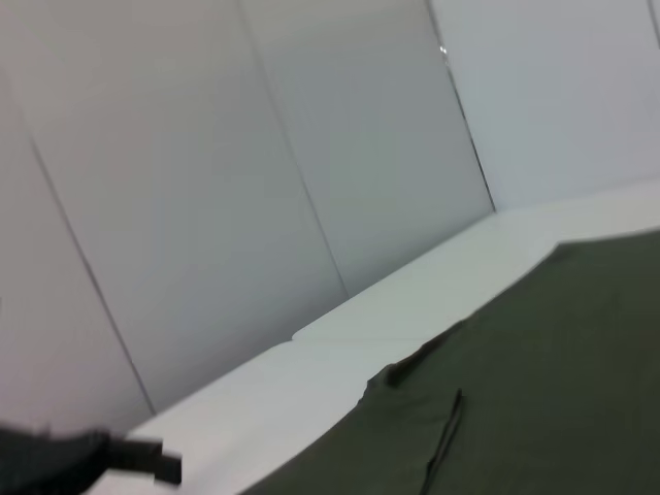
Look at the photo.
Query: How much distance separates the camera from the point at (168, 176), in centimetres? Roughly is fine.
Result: around 102 centimetres
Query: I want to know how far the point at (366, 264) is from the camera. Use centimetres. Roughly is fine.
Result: around 121 centimetres
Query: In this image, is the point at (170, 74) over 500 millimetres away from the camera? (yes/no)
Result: yes
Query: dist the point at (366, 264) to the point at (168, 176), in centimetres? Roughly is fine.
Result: around 41 centimetres
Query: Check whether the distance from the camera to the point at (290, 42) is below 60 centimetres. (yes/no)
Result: no
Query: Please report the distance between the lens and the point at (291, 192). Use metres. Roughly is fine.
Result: around 1.14 metres
